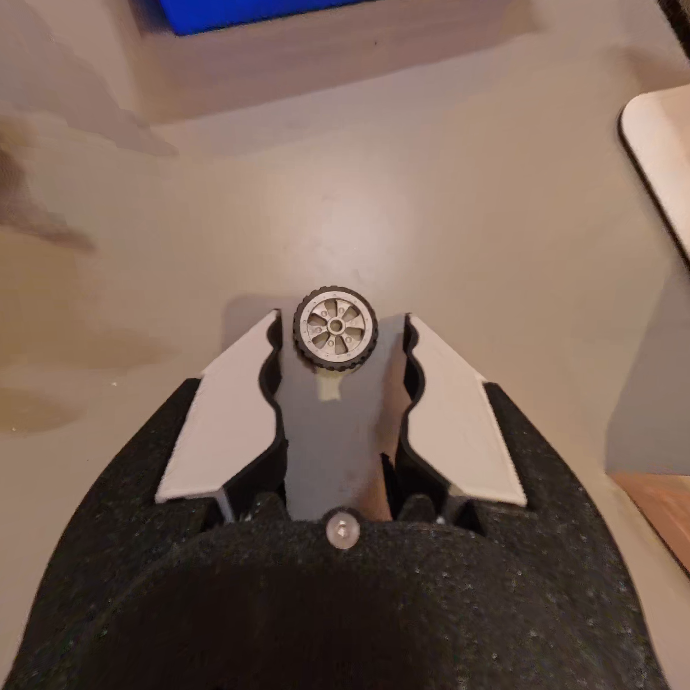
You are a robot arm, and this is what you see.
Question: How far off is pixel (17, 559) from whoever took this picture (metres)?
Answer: 0.13 m

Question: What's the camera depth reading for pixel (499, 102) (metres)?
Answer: 0.20 m

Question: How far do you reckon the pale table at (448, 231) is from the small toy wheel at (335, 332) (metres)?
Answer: 0.10 m

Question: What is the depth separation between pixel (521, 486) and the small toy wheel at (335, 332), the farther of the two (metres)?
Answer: 0.09 m

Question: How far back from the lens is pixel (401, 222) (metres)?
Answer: 0.18 m

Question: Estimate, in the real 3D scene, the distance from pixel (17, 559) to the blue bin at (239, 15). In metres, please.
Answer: 0.32 m

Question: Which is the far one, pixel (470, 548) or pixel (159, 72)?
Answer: pixel (159, 72)

